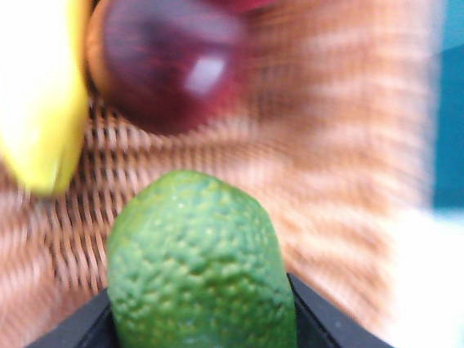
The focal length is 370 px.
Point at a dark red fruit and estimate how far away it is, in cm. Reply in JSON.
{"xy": [165, 57], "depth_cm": 13.5}
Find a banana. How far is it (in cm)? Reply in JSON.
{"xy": [36, 91], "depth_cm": 15.3}
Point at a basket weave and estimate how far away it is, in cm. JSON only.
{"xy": [325, 143], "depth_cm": 17.8}
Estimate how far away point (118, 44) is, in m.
0.135
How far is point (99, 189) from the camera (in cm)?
20.1
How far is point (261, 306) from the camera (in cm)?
8.7
